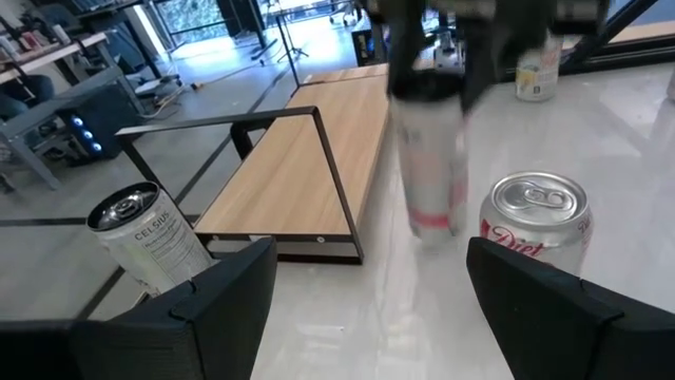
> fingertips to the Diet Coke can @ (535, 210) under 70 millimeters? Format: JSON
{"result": false}
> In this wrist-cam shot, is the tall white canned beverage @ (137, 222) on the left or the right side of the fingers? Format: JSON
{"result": "left"}
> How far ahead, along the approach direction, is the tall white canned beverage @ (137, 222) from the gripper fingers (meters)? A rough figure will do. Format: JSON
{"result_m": 0.12}
